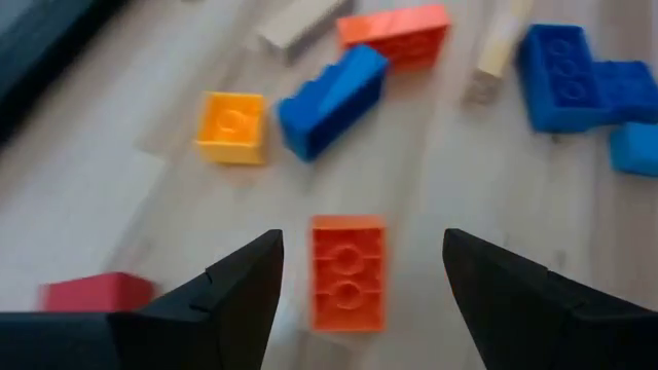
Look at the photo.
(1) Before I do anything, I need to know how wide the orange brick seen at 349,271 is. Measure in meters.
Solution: 0.030 meters
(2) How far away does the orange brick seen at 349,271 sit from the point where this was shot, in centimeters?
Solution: 13.9 centimeters
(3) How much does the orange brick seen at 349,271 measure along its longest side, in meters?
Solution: 0.047 meters
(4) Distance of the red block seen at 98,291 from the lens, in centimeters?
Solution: 13.0 centimeters
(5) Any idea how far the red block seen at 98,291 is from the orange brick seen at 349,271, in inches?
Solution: 3.9 inches
